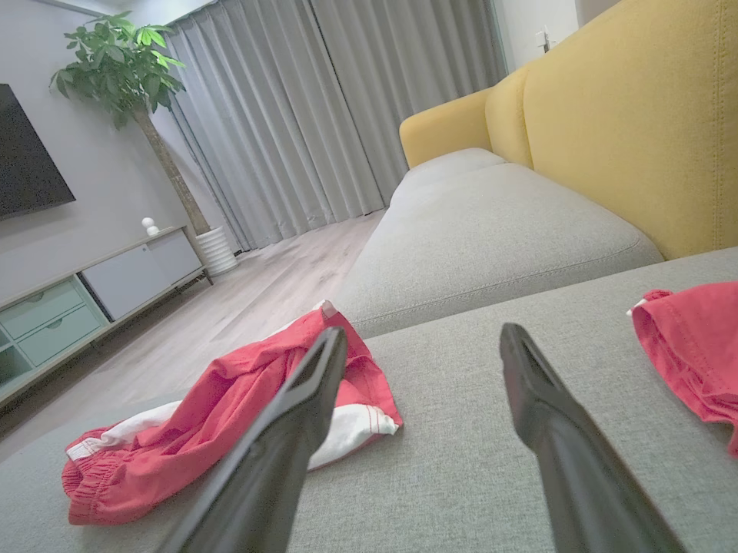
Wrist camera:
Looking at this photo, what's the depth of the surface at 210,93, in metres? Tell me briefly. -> The camera sees the surface at 210,93 at a depth of 3.65m.
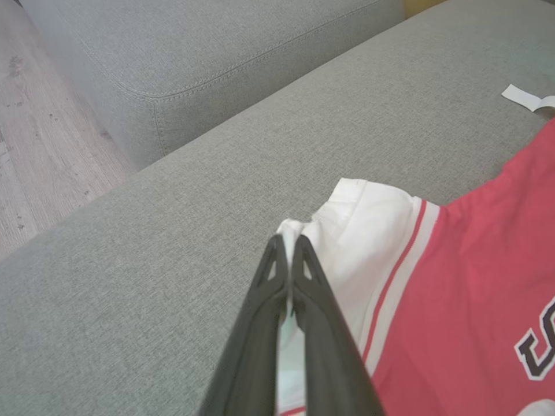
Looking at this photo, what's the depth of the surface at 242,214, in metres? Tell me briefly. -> The camera sees the surface at 242,214 at a depth of 0.22m.
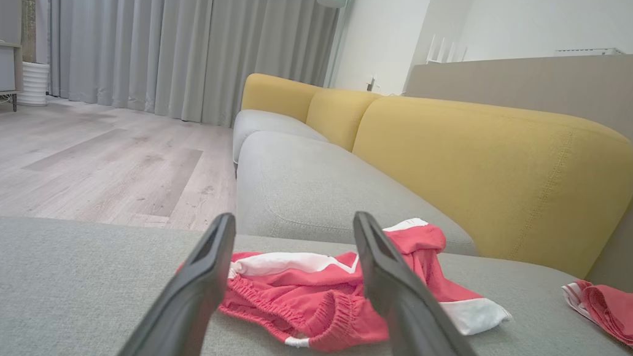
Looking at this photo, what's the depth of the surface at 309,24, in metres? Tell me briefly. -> The camera sees the surface at 309,24 at a depth of 3.43m.
